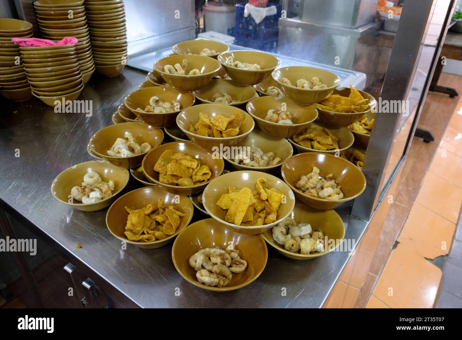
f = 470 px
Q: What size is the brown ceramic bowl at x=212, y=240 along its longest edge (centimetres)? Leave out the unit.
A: 17.7
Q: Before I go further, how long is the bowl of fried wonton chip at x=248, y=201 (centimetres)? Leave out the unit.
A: 17.1
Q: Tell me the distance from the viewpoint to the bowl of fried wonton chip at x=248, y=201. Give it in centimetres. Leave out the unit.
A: 85.5
